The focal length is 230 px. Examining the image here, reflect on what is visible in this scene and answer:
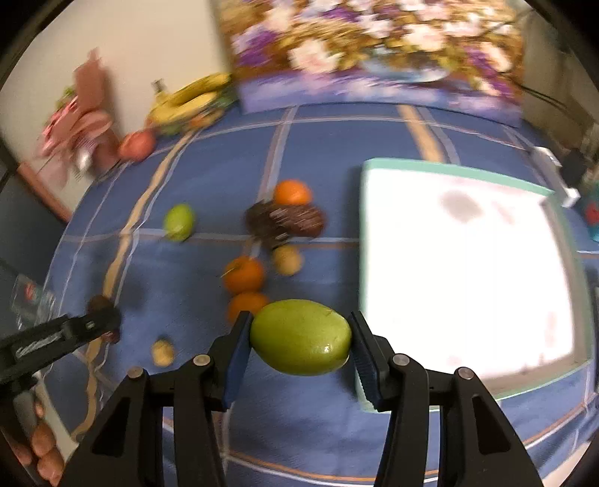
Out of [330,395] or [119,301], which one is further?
[119,301]

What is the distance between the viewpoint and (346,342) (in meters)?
0.095

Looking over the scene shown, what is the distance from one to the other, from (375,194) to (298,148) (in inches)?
4.95

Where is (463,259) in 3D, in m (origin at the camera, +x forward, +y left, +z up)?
(0.173, -0.153, -0.002)

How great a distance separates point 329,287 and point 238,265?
0.077 metres

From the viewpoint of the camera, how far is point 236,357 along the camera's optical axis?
0.081m

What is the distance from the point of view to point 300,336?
92 millimetres

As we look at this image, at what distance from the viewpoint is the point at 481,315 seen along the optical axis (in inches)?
5.76

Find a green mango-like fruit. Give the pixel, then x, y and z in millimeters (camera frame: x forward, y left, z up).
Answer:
(301,336), at (92, -1, -33)

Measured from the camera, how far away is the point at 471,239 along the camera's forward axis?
0.590 ft

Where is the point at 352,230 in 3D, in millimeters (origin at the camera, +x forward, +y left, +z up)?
(211, -51, 25)

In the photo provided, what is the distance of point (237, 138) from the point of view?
0.329 m

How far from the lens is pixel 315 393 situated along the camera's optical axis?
0.151 m

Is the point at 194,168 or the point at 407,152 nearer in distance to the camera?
the point at 407,152

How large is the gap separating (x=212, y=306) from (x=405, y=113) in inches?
15.38

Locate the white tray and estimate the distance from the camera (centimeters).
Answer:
[467, 270], 16.7 centimeters

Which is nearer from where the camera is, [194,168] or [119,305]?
[119,305]

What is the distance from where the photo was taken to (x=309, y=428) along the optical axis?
0.449 feet

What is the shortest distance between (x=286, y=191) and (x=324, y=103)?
25.7 centimetres

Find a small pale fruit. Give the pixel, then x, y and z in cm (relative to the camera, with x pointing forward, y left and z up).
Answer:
(162,352), at (16.9, 12.3, -8.7)
